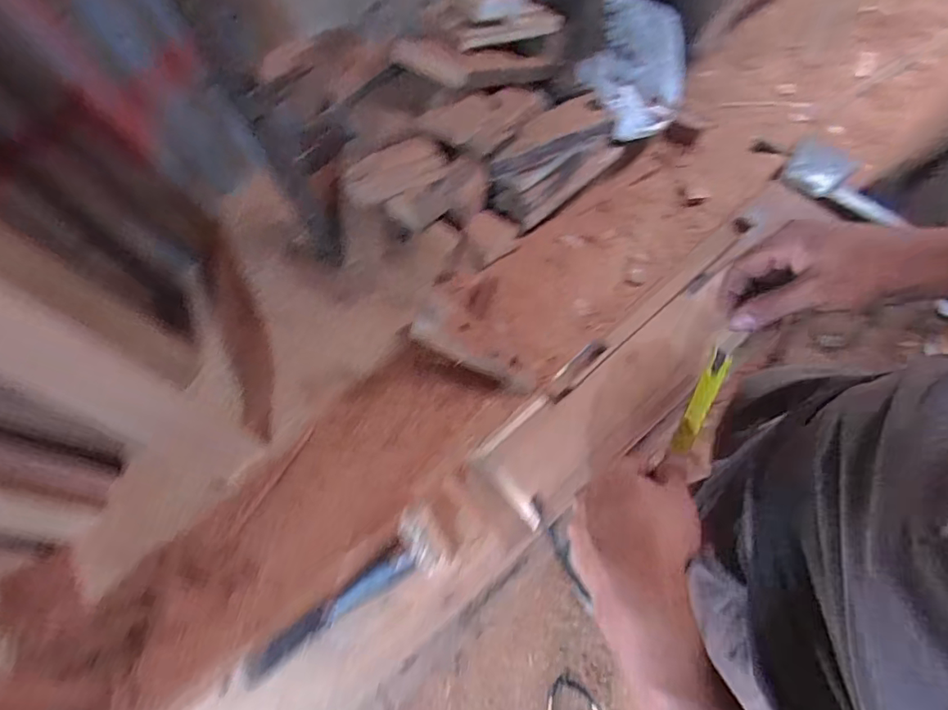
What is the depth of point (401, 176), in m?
1.075
